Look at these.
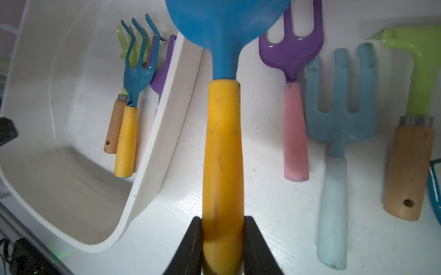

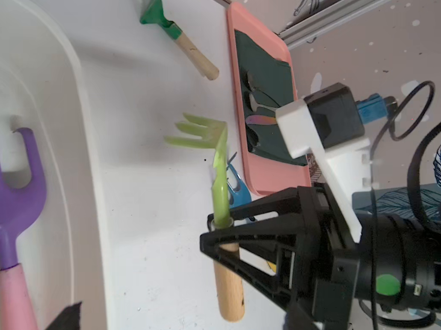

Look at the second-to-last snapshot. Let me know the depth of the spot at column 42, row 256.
30.3 cm
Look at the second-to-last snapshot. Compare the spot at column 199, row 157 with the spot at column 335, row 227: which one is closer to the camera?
the spot at column 335, row 227
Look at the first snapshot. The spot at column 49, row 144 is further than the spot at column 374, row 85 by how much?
11.6 cm
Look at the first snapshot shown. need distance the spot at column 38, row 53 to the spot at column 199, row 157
30.4 cm
